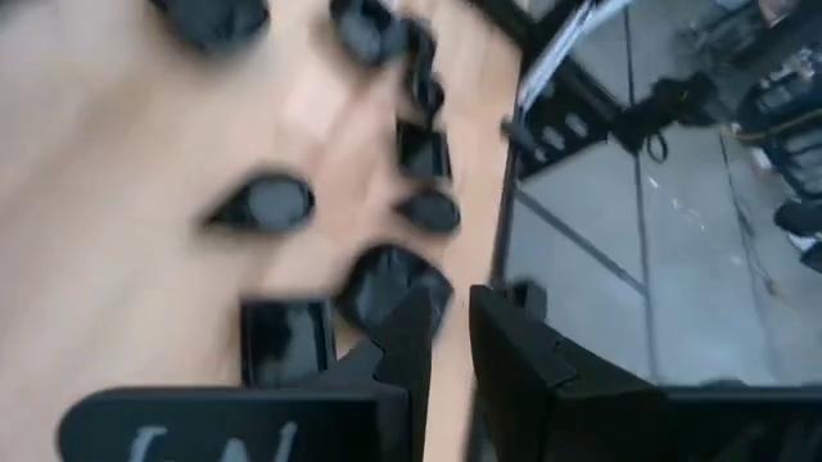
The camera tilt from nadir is 41°.
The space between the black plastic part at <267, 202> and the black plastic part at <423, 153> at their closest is 11 centimetres.
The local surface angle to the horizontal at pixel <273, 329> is 8°.
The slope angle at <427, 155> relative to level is 10°.
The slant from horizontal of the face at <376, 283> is 1°.
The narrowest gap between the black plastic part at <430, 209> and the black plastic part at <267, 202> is 8 centimetres.
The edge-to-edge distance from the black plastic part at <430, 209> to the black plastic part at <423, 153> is 1 centimetre.
